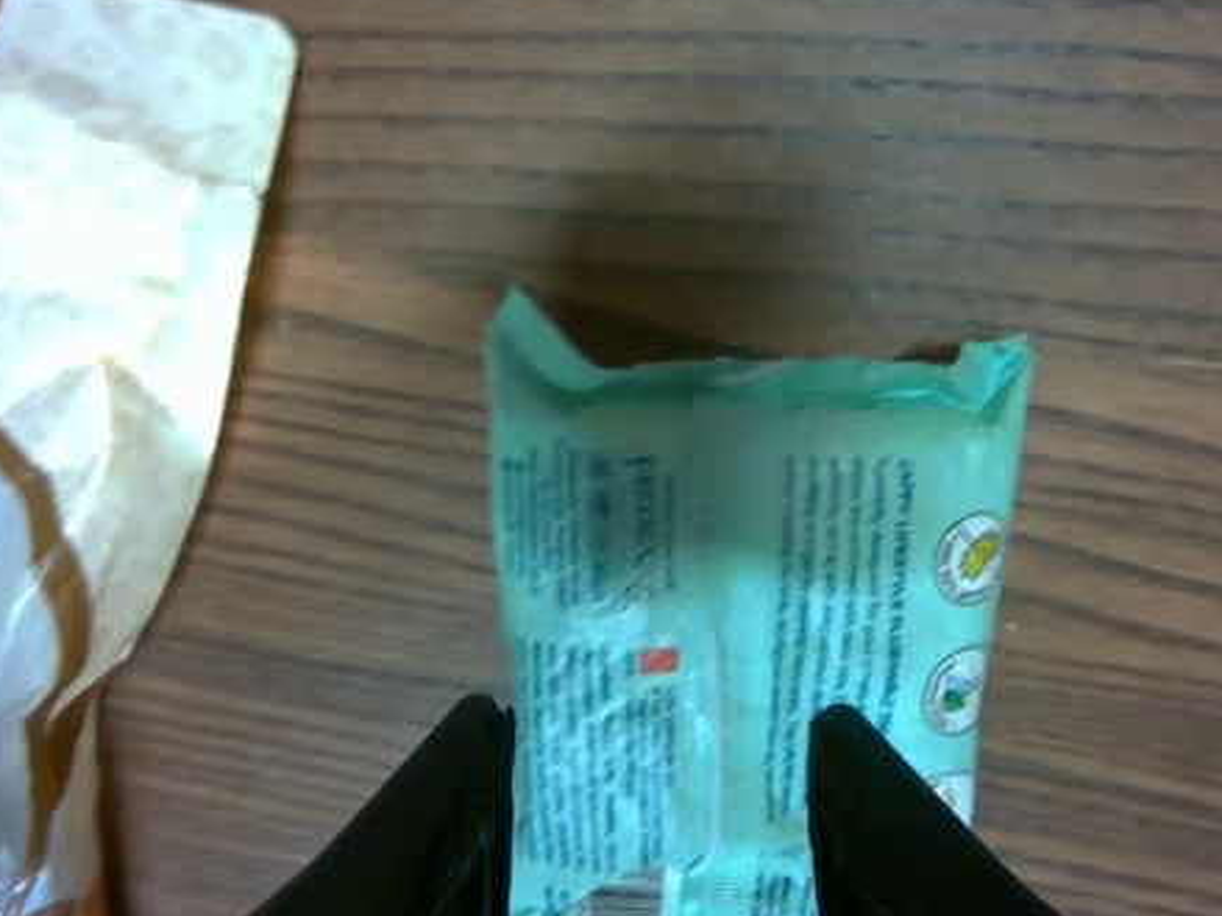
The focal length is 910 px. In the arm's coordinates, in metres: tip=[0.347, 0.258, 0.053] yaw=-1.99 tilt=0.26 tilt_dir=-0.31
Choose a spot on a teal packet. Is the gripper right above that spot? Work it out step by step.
Teal packet: pixel (758, 505)
Where the gripper would land: (691, 634)
Gap right in the picture ≈ 0.008 m
Gap up in the picture ≈ 0.018 m
Picture right, in the arm's axes = (cos(yaw), sin(yaw)) = (cos(-1.99), sin(-1.99)) = (-0.407, -0.913)
Picture up, in the arm's axes = (-sin(yaw), cos(yaw)) = (0.913, -0.407)
Move = gap right × picture right + gap up × picture up = 0.008 × (-0.407, -0.913) + 0.018 × (0.913, -0.407) = (0.013, -0.015) m
Target = tip + move = (0.347, 0.258) + (0.013, -0.015) = (0.360, 0.243) m
Distance to move = √(0.013² + (-0.015)²) = 0.01985 m
Lined up (within 0.02 m)? 0.01985 < 0.02, so yes
